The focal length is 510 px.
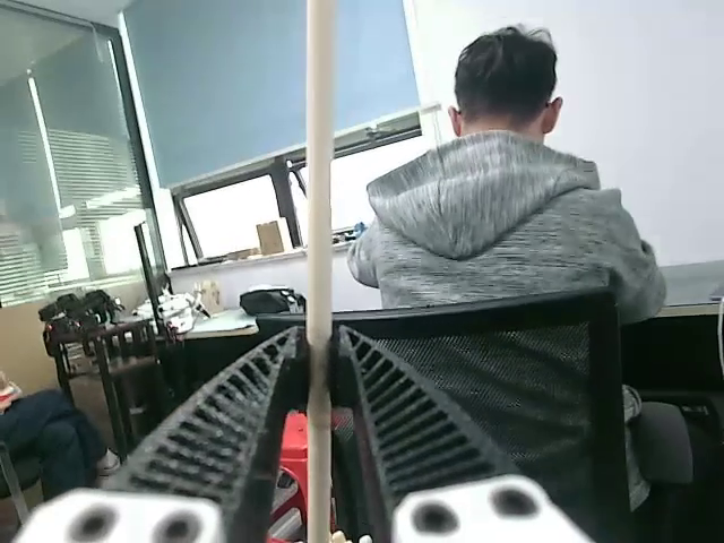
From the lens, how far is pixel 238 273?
2.772 meters

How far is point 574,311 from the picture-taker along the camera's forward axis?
1.991 ft

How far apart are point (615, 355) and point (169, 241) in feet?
9.485

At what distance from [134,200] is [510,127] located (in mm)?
2774

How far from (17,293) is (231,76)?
158.7 centimetres

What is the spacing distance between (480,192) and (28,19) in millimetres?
3167

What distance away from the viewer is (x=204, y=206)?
9.843ft

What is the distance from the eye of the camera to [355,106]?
7.852ft

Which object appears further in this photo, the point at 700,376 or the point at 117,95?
the point at 117,95

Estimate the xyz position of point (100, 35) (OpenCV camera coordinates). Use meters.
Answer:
(-1.535, -1.385, 3.101)

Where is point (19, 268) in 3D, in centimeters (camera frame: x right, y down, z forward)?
(-175.2, 1.4, 269.1)

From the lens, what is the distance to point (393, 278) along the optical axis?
0.848 m

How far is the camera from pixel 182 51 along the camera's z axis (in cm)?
290.3

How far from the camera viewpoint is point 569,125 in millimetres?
1862

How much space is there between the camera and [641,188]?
175.1 cm

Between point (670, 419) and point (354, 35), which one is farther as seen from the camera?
point (354, 35)

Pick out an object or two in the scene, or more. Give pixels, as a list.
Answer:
- chopstick (320,170)

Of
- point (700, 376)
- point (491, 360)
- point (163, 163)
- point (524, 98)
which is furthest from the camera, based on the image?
point (163, 163)
